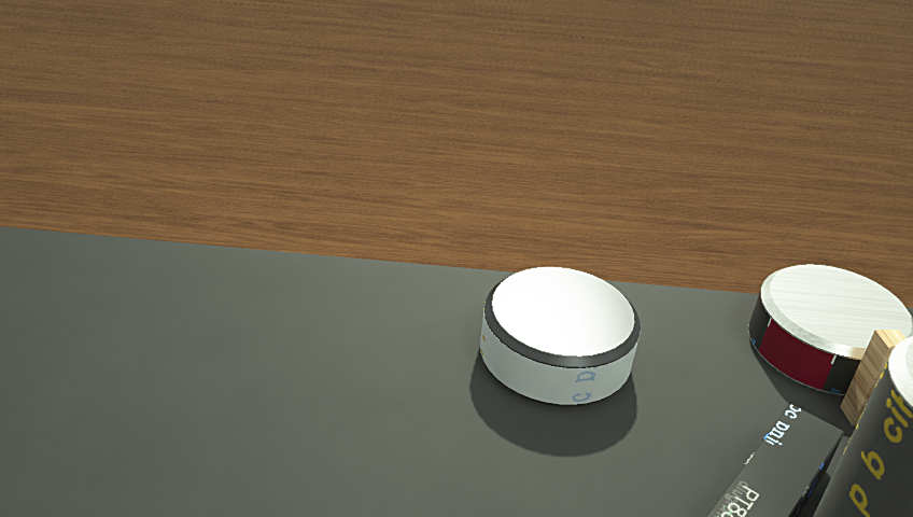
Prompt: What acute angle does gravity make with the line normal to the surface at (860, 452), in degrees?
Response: 90

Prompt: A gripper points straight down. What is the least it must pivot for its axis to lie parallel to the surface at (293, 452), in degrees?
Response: 90

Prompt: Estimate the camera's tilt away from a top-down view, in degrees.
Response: 55

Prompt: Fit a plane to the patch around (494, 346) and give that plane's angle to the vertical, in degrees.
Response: 0

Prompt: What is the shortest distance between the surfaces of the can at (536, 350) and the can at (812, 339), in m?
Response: 0.076

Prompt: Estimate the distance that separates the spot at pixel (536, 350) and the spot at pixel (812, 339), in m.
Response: 0.153

